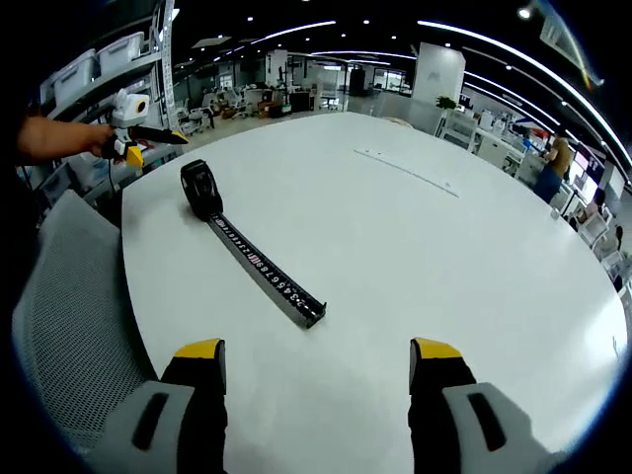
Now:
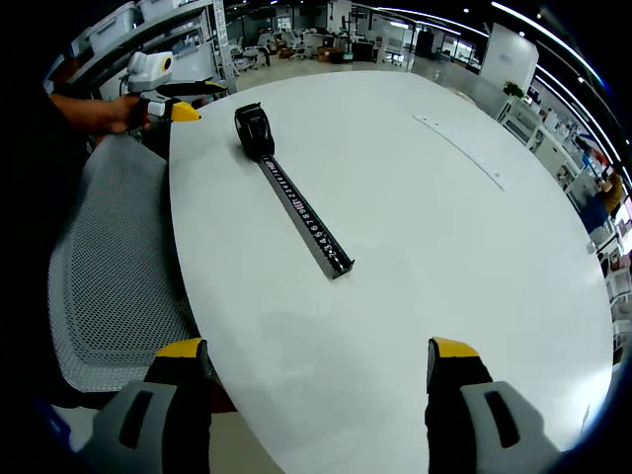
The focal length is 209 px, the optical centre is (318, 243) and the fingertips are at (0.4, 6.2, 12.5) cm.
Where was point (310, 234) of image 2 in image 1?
[272, 286]
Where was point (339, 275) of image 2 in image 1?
[313, 323]
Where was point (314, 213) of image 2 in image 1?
[272, 264]
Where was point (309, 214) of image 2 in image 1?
[267, 266]
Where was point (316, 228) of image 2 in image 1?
[277, 279]
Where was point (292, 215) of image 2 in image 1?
[250, 270]
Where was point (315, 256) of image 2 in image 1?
[282, 308]
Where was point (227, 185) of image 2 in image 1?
[179, 247]
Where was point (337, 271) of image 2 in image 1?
[310, 319]
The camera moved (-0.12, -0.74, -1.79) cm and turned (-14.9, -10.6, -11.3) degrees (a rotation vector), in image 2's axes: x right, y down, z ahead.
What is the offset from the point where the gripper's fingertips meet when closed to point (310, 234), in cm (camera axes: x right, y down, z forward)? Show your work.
Same point in image 1: (272, 286)
Lens distortion: small
Corrected for the turn = (272, 286) rotated by (14.9, 10.6, 11.3) degrees = (310, 225)
Shift in y = 225 - 234 = -9 px, too small to triangulate
Depth by eye ≈ 23.3 cm
Right of the camera = (x - centre x) × depth / focal length = (310 - 318) × 23.3 / 209 = -0.9 cm
Down from the camera = (y - centre y) × depth / focal length = (234 - 243) × 23.3 / 209 = -1.0 cm
Offset = (right, down, depth) - fingertips = (-0.9, -1.0, 23.3) - (0.4, 6.2, 12.5) = (-1.3, -7.2, 10.8) cm
Between the fingers? no
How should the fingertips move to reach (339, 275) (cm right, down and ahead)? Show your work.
Same point in image 1: (313, 323)
Lens distortion: small
Corrected for the turn = (313, 323) rotated by (14.9, 10.6, 11.3) degrees = (341, 267)
Shift in y = 267 - 275 = -8 px, too small to triangulate
Depth by eye ≈ 21.8 cm
Right of the camera = (x - centre x) × depth / focal length = (339 - 318) × 21.8 / 209 = 2.2 cm
Down from the camera = (y - centre y) × depth / focal length = (275 - 243) × 21.8 / 209 = 3.3 cm
Offset = (right, down, depth) - fingertips = (2.2, 3.3, 21.8) - (0.4, 6.2, 12.5) = (1.8, -2.9, 9.3) cm
Between the fingers? no
